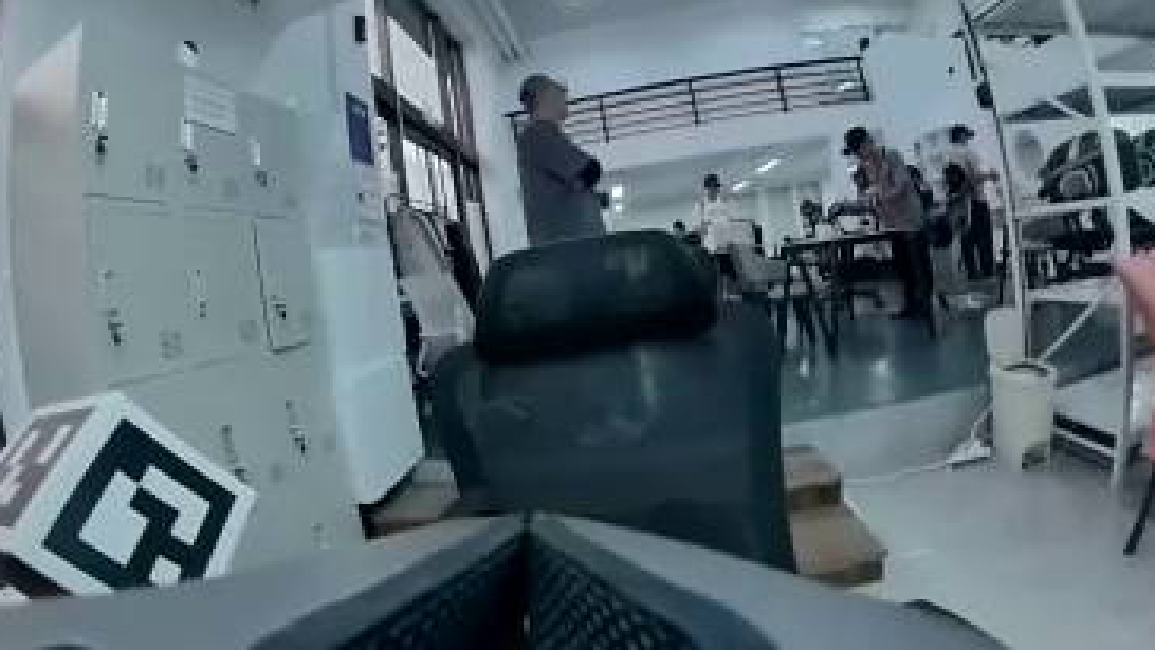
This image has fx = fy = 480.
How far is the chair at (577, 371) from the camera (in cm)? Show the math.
Actual size ≈ 47.9 cm
Edges: (461, 348), (779, 412)
Apparent size = sqrt((779 - 461)^2 + (412 - 348)^2) = 324 px
Distance from the camera = focal length * actual size / apparent size = 480 * 47.9 / 324 = 71.0 cm
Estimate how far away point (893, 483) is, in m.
1.610
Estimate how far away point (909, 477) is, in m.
1.614
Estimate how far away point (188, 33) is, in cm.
165.5
